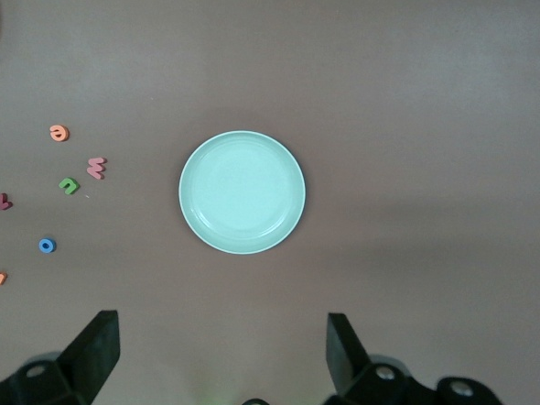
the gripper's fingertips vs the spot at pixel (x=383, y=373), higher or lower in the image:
higher
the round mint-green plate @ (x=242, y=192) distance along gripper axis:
16 in
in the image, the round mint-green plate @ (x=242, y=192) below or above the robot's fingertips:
above
